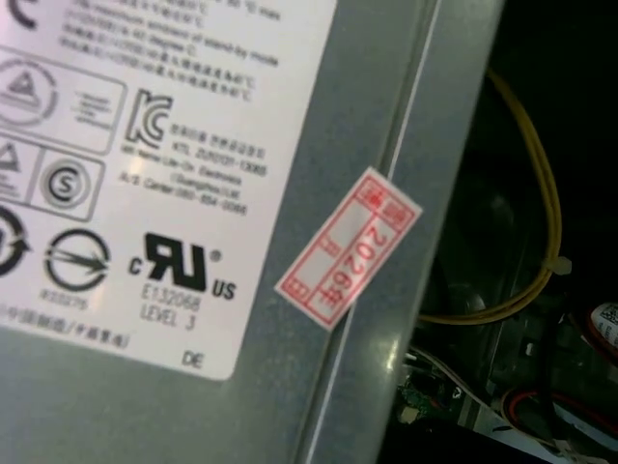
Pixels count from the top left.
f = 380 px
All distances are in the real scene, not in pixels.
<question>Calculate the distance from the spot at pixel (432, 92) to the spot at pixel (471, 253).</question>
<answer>0.176 metres</answer>
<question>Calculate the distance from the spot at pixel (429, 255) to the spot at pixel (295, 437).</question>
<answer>0.022 metres</answer>
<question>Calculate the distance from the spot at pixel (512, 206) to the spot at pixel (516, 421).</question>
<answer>0.103 metres</answer>
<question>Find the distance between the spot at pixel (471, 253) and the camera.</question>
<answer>0.197 metres</answer>
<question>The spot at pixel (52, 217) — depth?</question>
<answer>0.035 metres</answer>
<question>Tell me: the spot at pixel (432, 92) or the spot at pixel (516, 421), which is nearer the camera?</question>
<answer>the spot at pixel (432, 92)</answer>
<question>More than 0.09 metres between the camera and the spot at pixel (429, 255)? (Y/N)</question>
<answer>N</answer>
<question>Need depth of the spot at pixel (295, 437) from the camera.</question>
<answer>0.037 metres</answer>
